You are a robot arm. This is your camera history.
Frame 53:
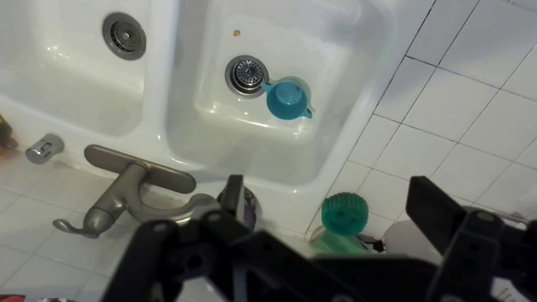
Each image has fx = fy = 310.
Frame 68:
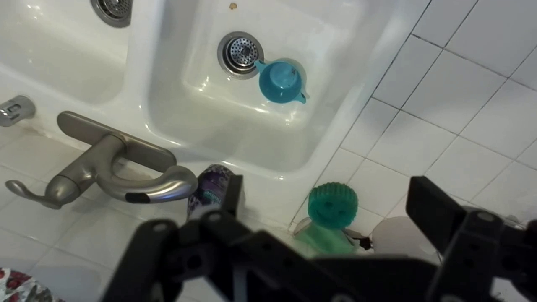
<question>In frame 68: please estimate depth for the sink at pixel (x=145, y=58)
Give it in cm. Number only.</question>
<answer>59.5</answer>
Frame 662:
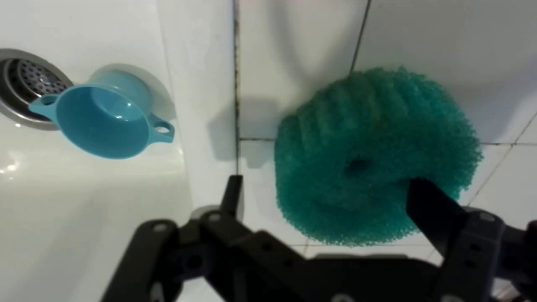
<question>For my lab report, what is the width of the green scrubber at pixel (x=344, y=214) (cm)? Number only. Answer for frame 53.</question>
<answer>9.6</answer>
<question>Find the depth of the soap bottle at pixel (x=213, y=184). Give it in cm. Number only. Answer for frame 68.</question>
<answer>59.7</answer>
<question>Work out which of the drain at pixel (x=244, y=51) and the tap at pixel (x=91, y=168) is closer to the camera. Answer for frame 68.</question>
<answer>tap</answer>
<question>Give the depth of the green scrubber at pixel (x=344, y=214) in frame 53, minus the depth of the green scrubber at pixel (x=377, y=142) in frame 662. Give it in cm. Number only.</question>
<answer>51.7</answer>
